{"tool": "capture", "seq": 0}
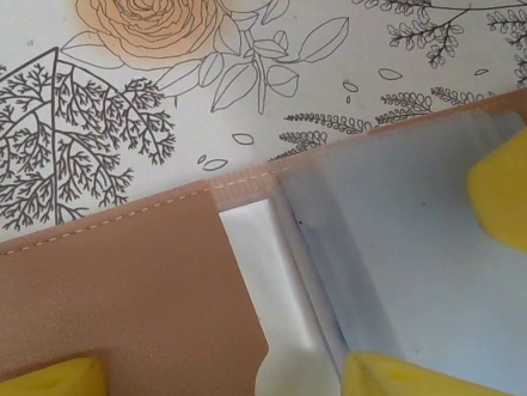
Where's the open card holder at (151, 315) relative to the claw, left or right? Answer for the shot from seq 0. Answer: left
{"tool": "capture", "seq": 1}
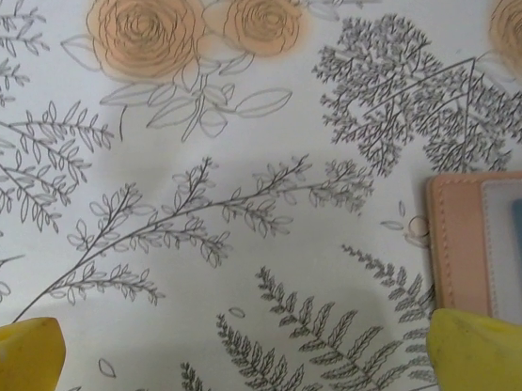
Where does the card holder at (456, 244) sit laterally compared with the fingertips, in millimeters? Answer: right: 72mm
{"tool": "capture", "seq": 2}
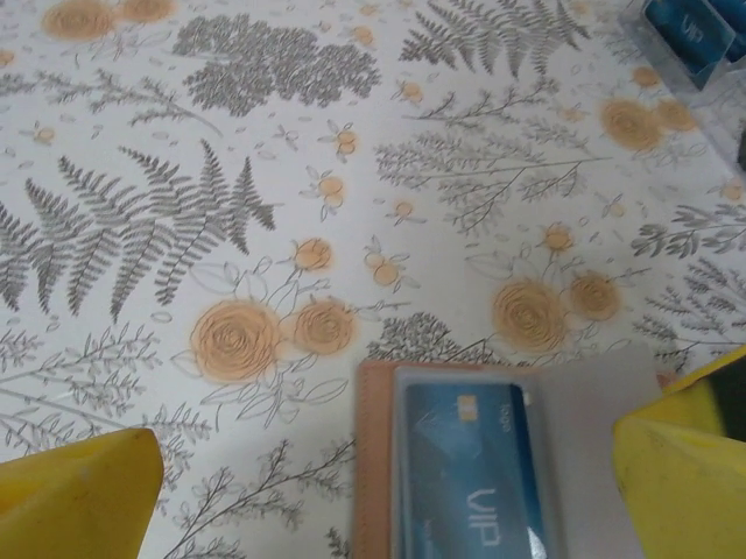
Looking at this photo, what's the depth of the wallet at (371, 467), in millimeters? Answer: 195mm
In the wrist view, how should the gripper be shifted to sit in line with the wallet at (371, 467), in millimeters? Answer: left: 5mm, down: 86mm
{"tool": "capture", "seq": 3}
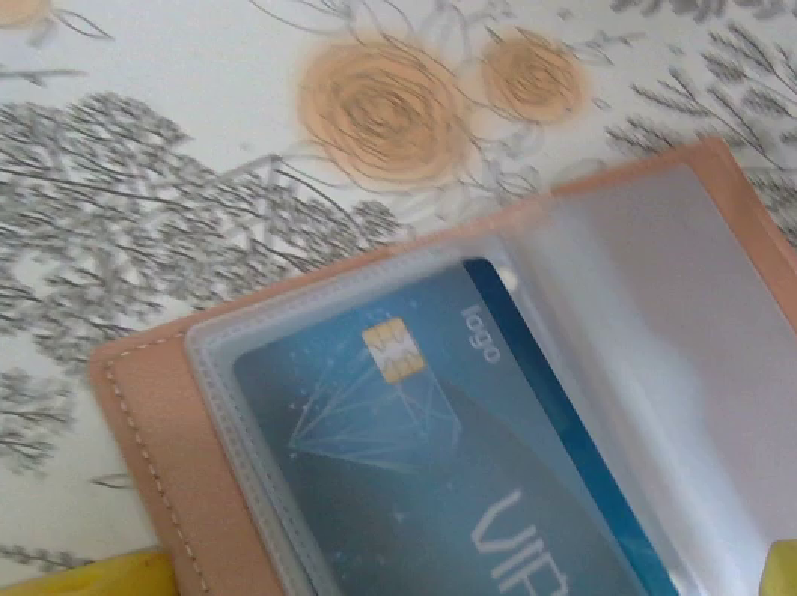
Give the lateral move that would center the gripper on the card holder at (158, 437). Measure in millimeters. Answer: left: 53mm
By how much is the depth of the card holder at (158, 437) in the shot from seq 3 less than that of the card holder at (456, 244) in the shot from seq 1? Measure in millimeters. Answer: 23mm
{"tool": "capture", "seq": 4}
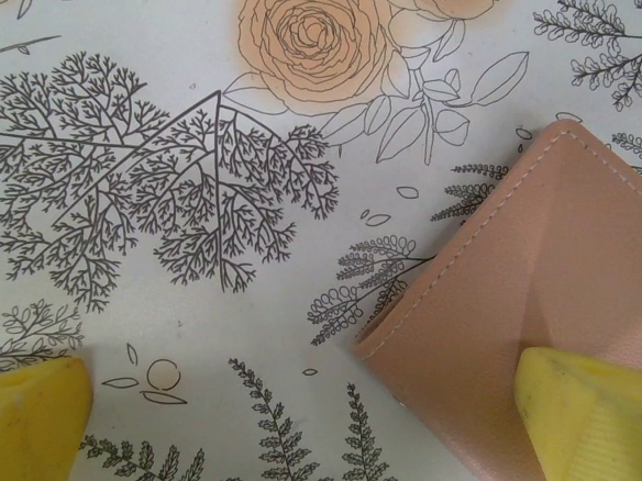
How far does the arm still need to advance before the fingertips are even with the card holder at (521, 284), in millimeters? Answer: 9mm
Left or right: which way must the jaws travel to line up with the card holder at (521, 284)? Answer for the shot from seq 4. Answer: right
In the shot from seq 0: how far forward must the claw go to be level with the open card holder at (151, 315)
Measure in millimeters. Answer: 14mm
